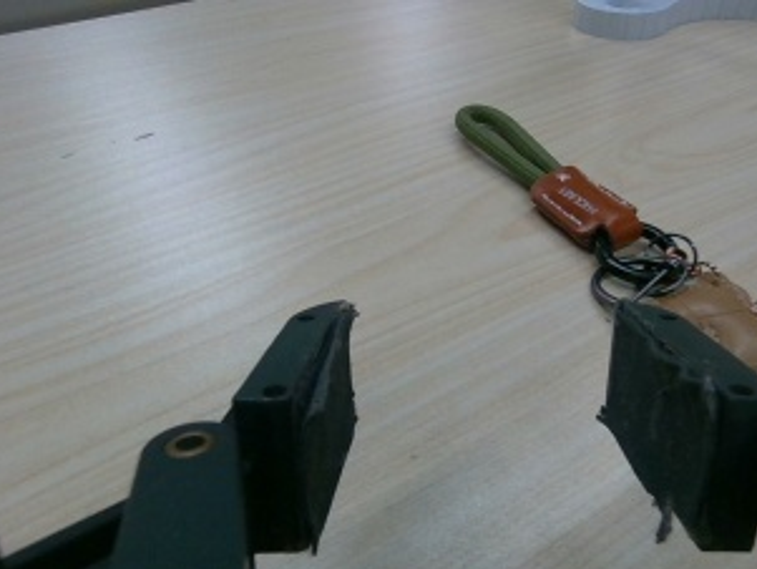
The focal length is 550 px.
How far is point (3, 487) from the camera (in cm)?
12.8
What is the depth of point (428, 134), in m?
0.247
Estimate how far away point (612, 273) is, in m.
0.174
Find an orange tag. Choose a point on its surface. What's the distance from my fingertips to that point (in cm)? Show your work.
Where the fingertips would meet: pixel (484, 338), depth ≈ 11.4 cm
Orange tag: pixel (577, 205), depth ≈ 18.7 cm
Ahead = object depth − fingertip depth = 18.7 − 11.4 = 7.3 cm
Right of the fingertips ≈ 3.8 cm
Down from the fingertips ≈ -4.1 cm
Distance = √(ahead² + right² + down²) = √(7.3² + 3.8² + (-4.1)²) = 9.2 cm
